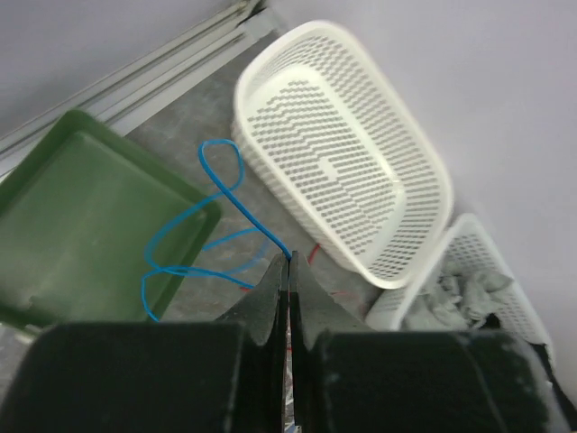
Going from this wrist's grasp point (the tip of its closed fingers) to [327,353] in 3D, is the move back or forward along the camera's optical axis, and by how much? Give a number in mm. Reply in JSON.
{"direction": "back", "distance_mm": 116}

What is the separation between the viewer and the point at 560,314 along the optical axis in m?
0.617

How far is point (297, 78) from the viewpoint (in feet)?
1.758

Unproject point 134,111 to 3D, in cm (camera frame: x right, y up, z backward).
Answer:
(-19.1, 12.8, -42.2)

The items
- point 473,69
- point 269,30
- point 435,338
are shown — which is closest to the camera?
point 435,338

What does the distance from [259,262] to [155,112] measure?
0.758ft

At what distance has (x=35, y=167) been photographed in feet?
1.131

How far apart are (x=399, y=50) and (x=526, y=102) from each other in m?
0.171

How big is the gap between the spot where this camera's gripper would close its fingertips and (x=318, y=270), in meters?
0.378

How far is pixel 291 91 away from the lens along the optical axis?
53.0 cm

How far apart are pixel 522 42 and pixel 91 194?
0.500 metres

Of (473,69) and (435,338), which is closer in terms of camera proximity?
(435,338)

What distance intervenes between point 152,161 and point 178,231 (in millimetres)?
93

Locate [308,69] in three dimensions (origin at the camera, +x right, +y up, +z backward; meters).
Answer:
(0.023, 0.226, -0.538)

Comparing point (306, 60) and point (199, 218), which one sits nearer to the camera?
point (199, 218)

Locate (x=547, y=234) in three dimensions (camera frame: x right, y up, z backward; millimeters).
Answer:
(383, -26, -527)

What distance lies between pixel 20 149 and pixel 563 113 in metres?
0.598

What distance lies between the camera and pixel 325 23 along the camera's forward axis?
1.539ft

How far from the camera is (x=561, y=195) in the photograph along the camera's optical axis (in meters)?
0.473

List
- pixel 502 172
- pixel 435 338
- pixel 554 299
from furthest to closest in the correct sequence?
pixel 554 299, pixel 502 172, pixel 435 338

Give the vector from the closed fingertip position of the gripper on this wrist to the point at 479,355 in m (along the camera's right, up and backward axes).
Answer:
(0.018, 0.006, 0.118)

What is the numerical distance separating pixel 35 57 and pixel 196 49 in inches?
8.62

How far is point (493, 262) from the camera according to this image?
1.890ft

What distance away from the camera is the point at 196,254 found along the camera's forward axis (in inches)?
16.24

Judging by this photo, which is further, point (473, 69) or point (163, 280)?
point (473, 69)

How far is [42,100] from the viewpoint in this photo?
1.202 ft

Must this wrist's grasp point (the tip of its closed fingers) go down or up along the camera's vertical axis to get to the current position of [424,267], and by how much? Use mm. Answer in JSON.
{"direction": "down", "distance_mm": 50}
